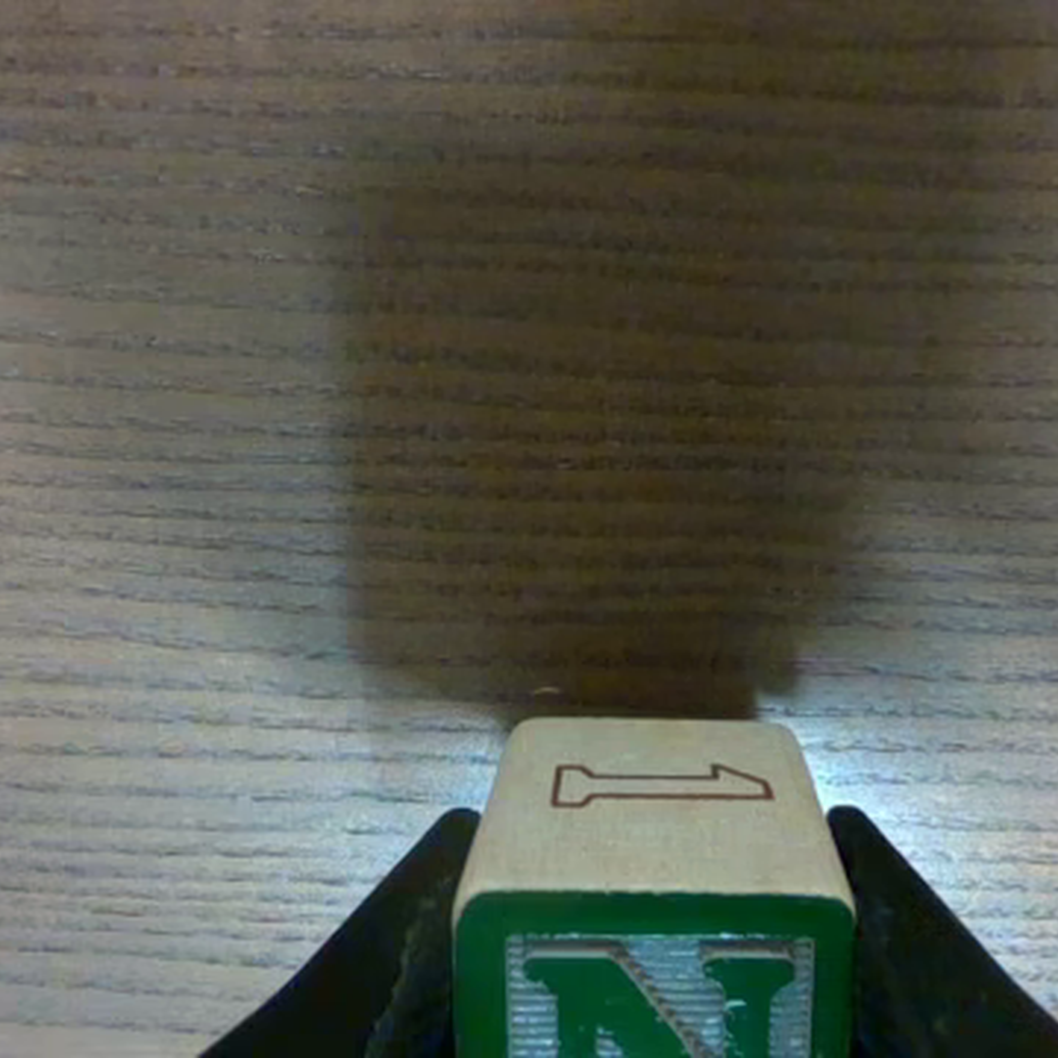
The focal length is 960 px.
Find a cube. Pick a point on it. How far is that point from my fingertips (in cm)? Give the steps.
Where the fingertips would meet: pixel (626, 867), depth: about 9.5 cm
Cube: pixel (650, 906), depth: about 7.0 cm
Forward = object depth - fingertip depth = 7.0 - 9.5 = -2.5 cm
Right of the fingertips: about 0.2 cm
Down from the fingertips: about -0.6 cm
Distance = sqrt(forward^2 + right^2 + down^2) = sqrt((-2.5)^2 + 0.2^2 + (-0.6)^2) = 2.6 cm
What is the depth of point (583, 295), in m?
0.102
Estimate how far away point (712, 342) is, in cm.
10.4
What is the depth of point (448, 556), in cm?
10.8
